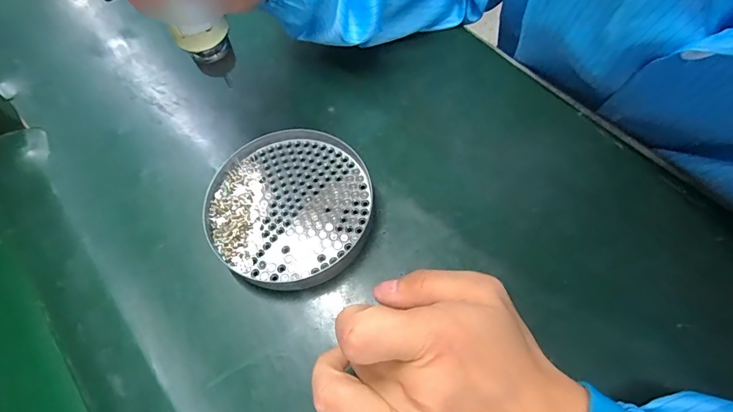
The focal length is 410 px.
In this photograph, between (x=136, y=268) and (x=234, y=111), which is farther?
(x=234, y=111)

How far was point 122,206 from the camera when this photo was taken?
0.313 m

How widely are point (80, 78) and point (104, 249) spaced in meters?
0.182

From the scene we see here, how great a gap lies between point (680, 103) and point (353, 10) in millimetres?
217

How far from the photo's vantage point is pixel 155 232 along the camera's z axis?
299mm

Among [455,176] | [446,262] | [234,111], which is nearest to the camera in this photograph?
[446,262]

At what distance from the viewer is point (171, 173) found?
12.63 inches

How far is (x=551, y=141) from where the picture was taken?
30.7cm

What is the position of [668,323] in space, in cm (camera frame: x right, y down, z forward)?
(17.9, 7.0, 24.6)

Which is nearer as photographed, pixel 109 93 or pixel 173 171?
pixel 173 171

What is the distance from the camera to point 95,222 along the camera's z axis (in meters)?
0.307

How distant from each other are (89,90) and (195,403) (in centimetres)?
29.2

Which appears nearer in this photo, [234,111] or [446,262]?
[446,262]

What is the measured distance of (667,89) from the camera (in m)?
0.242

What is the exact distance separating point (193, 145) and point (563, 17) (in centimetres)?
28.0

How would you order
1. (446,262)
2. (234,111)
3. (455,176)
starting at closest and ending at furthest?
(446,262)
(455,176)
(234,111)

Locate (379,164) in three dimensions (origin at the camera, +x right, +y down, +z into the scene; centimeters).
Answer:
(1.0, -3.0, 30.5)

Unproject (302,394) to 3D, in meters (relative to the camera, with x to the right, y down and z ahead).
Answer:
(-0.037, 0.110, 0.242)

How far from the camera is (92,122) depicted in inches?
13.83

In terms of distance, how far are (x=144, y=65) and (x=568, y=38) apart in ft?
1.160

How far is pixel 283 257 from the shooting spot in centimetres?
27.2

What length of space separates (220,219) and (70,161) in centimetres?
15.4

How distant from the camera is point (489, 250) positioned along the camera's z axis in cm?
26.8
